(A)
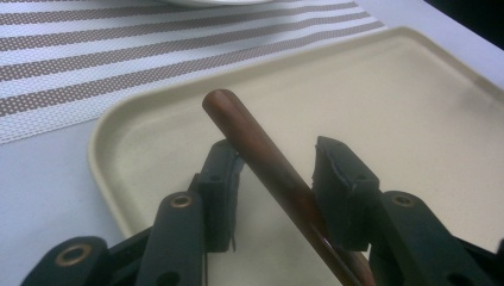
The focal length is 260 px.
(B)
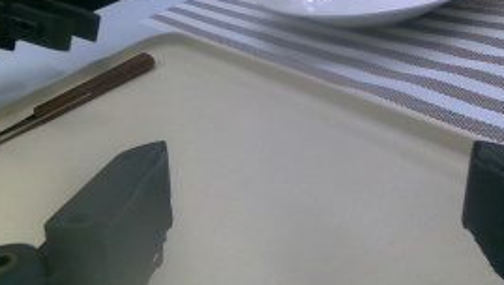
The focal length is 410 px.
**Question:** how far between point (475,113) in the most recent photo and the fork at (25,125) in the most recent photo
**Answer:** Roughly 30.5 cm.

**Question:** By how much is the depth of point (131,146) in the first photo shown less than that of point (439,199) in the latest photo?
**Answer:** 4.8 cm.

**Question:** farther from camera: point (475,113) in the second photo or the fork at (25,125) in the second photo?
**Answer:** The fork at (25,125) in the second photo.

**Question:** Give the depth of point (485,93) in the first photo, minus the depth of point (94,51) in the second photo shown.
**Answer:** -13.3 cm.

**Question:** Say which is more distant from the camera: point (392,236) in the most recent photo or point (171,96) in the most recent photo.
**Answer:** Point (171,96) in the most recent photo.

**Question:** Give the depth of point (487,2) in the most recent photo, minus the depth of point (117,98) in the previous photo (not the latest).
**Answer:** 16.8 cm.

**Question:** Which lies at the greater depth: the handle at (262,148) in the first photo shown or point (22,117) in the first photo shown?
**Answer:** Point (22,117) in the first photo shown.

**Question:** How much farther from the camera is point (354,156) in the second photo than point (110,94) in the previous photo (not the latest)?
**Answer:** 6.4 cm.

